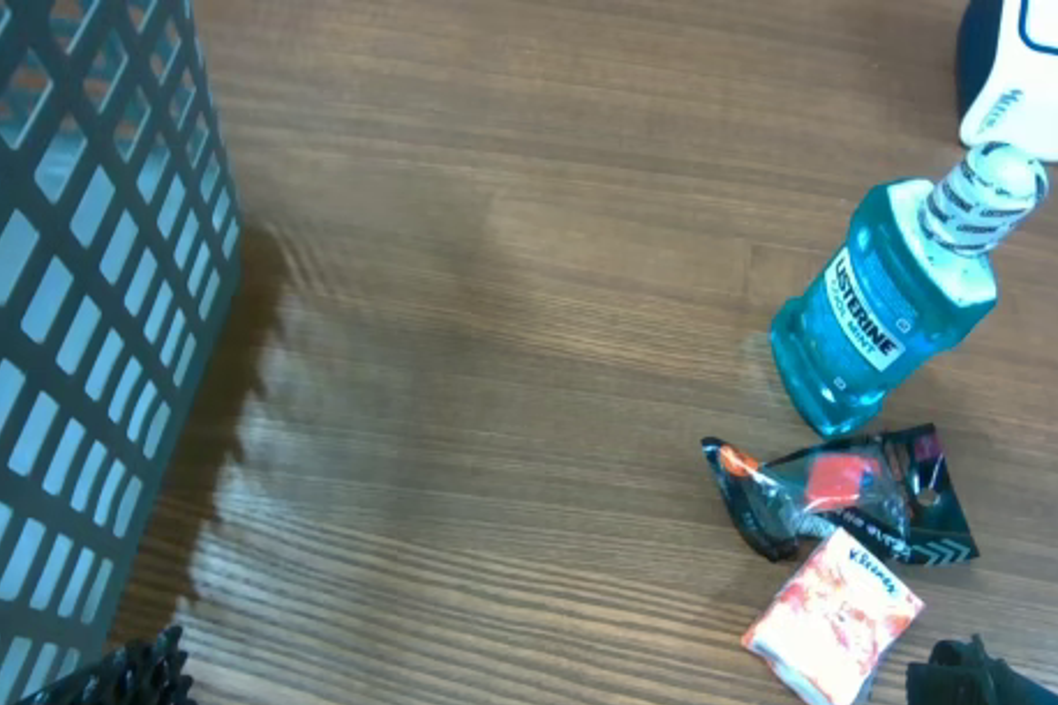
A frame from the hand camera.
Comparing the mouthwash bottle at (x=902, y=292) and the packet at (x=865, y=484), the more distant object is the packet.
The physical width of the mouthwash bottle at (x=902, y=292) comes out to 6.8 centimeters.
